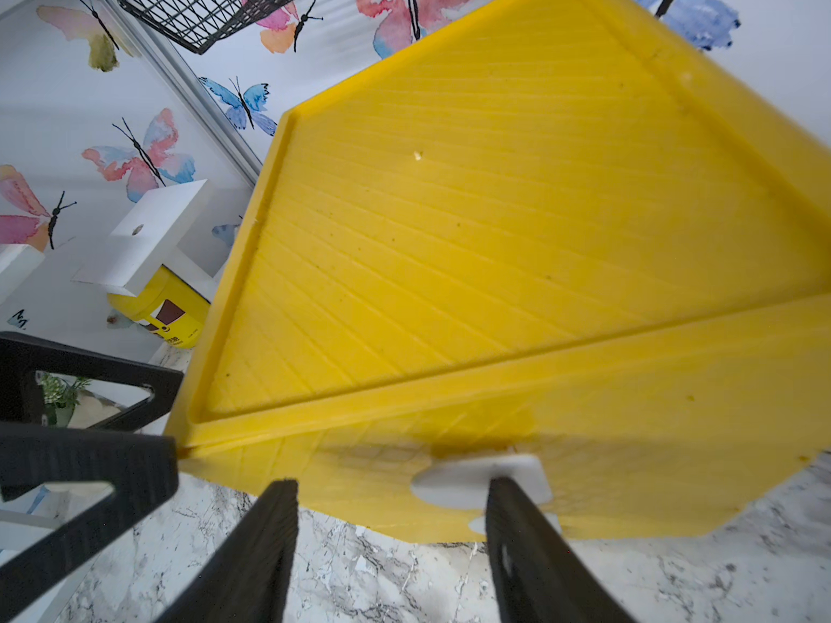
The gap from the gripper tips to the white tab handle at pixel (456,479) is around 2.1cm.
